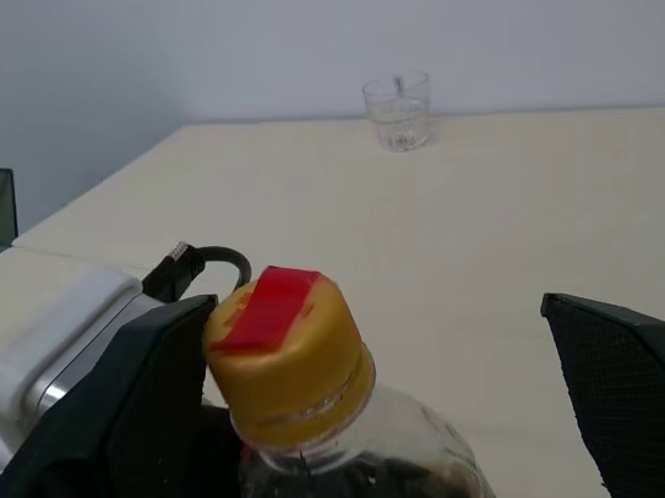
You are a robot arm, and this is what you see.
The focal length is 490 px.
distance from camera to point (x=183, y=463), in cm?
7.7 centimetres.

Compute the norm of the vector from point (x=52, y=306) to the yellow-and-red cap located at (x=289, y=354). Use cm.
8.5 centimetres.

I want to know how far point (x=125, y=171) is from point (x=641, y=412). Use cm.
84.8 centimetres.

closest to cam between the yellow-and-red cap located at (x=289, y=354) and point (x=125, y=171)?
The yellow-and-red cap located at (x=289, y=354).

Distance from camera to point (x=52, y=306): does it exceed 10 centimetres? Write 1 for yes and 0 for no.
1

camera to point (x=641, y=412) longer than camera to point (x=52, y=228)? Write 1 for yes and 0 for no.
0

